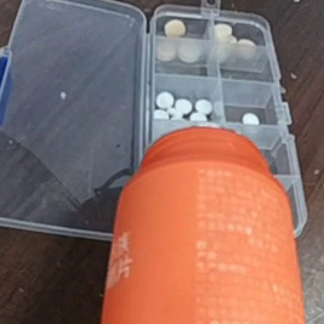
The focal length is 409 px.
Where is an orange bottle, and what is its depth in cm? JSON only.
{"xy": [205, 303], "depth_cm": 7.9}
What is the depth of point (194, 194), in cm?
9.7
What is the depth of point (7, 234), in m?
0.157
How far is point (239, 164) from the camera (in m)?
0.106
